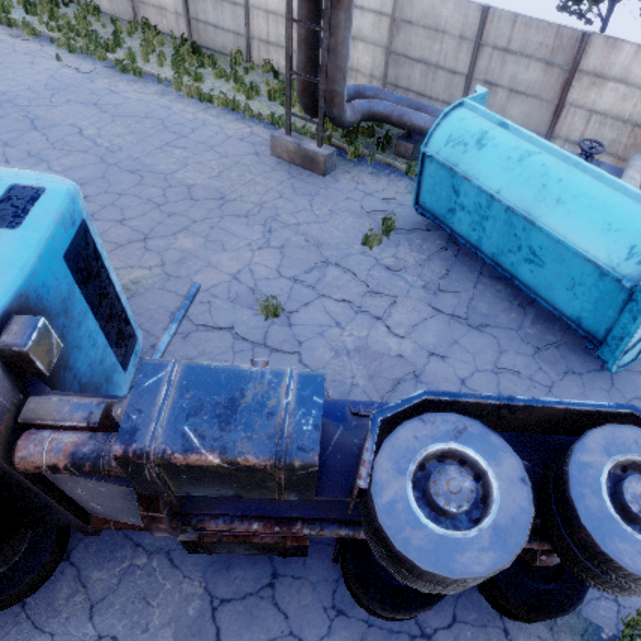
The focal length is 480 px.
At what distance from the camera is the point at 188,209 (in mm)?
11217

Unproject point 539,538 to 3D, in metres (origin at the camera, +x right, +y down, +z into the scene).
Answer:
(2.19, 2.17, 4.50)

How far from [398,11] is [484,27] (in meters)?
2.79

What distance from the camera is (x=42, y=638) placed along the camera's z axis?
515 cm

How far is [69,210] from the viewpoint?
16.8 ft

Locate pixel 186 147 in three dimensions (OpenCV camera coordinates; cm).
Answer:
(-344, -458, 1344)

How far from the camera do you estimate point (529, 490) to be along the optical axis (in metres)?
3.51

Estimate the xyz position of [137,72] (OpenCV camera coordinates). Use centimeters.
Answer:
(-581, -805, 1672)

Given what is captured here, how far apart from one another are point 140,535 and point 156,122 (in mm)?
12052

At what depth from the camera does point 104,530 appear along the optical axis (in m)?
5.95

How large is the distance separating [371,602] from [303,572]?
3.42 feet

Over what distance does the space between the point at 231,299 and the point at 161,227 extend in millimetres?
2774

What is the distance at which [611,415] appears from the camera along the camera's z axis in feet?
13.4

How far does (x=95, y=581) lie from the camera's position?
18.2ft

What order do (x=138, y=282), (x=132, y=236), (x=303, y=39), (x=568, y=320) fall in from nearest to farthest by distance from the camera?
1. (x=568, y=320)
2. (x=138, y=282)
3. (x=132, y=236)
4. (x=303, y=39)

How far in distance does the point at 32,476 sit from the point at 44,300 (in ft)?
5.13

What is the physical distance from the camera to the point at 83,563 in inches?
224

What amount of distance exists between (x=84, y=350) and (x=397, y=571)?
4082 mm

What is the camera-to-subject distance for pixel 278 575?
5.60m

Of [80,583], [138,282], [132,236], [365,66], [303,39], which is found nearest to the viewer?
[80,583]

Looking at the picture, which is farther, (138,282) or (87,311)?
(138,282)

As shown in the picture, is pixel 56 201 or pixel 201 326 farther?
pixel 201 326

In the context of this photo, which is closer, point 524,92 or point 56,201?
point 56,201
